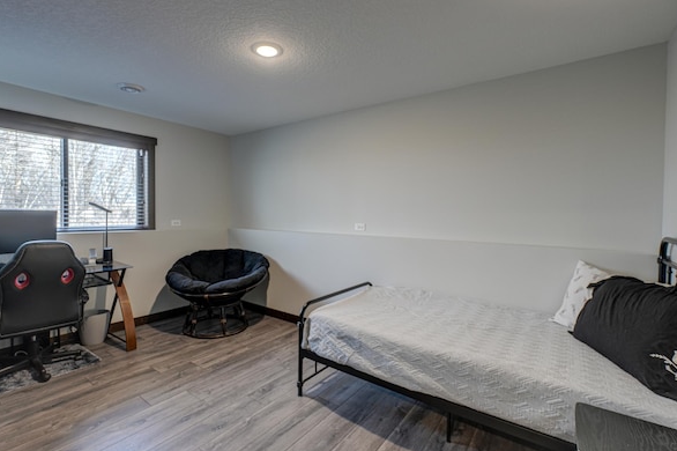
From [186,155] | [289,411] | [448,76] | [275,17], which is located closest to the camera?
[275,17]

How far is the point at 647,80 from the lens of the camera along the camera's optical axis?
2.25 metres

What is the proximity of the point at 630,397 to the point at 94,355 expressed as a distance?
12.8 feet

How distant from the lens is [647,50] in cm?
224

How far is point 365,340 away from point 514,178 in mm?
1824

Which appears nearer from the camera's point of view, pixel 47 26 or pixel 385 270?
pixel 47 26

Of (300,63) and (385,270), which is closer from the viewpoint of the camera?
(300,63)

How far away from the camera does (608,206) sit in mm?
2395

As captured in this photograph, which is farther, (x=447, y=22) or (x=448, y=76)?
(x=448, y=76)

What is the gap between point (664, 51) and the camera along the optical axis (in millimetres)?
2189

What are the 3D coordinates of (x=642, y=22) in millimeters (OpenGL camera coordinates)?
(1825, 1220, -1961)

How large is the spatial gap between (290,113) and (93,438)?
331cm

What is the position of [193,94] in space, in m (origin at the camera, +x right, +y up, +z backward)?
(-1.42, 1.29, -3.08)

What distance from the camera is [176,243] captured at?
13.6ft

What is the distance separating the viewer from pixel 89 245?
3.38 m

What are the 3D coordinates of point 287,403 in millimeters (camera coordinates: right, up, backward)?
(-376, -1281, -2350)

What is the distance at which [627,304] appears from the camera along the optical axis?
174 cm

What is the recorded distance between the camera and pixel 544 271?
2542 millimetres

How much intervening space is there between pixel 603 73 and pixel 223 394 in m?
3.68

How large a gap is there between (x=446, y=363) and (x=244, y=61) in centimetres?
249

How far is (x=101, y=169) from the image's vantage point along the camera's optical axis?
3590mm

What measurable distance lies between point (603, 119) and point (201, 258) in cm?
436

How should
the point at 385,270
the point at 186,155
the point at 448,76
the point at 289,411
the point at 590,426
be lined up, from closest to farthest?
the point at 590,426 → the point at 289,411 → the point at 448,76 → the point at 385,270 → the point at 186,155
